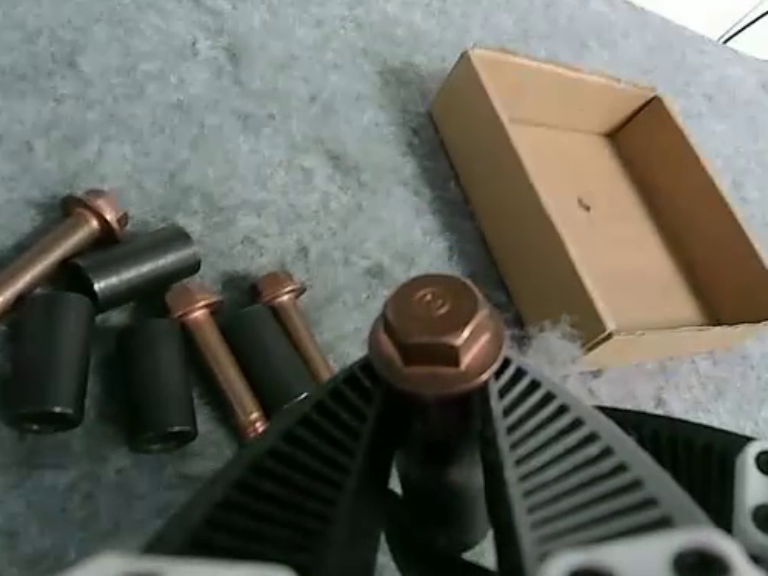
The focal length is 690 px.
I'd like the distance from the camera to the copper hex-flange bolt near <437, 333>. ~10.4 cm
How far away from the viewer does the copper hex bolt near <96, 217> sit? ~20.5 cm
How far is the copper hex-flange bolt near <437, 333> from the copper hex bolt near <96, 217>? ~14.7 cm
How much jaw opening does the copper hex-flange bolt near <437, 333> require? ~2.0 cm
